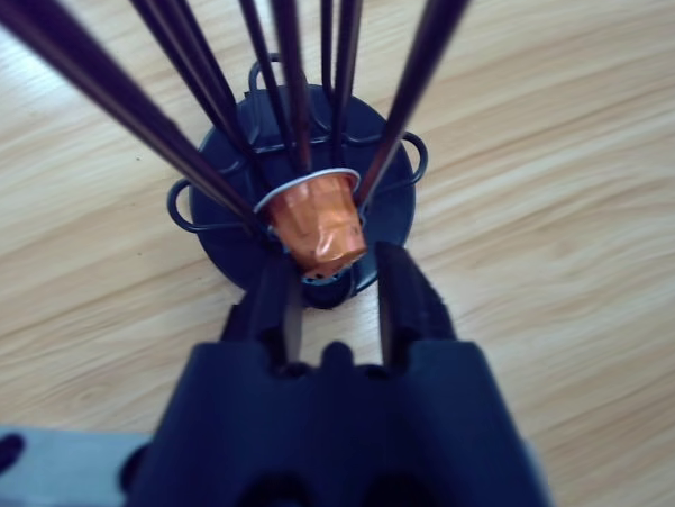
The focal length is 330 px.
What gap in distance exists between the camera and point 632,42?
0.606 ft

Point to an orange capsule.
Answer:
[322, 228]

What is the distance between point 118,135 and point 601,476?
0.306 meters

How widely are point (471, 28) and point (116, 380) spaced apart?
0.857ft

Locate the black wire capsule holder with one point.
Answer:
[216,222]

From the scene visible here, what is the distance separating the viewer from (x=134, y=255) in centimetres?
17.0

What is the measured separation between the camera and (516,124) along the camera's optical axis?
7.06 inches

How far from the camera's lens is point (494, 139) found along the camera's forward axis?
0.585ft

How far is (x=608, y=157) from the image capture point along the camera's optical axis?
17.8 cm

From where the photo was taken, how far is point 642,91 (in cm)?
18.2

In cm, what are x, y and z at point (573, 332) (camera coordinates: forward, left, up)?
(16.9, -12.2, -4.1)

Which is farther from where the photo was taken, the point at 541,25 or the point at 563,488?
the point at 541,25

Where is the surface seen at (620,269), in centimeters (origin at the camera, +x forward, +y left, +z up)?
(17.3, -15.0, -0.8)

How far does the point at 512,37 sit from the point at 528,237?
0.361 feet

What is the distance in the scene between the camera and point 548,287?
0.172 m

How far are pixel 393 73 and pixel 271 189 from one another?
0.092 metres

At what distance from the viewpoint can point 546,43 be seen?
18.4 cm

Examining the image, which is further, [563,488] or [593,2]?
[593,2]
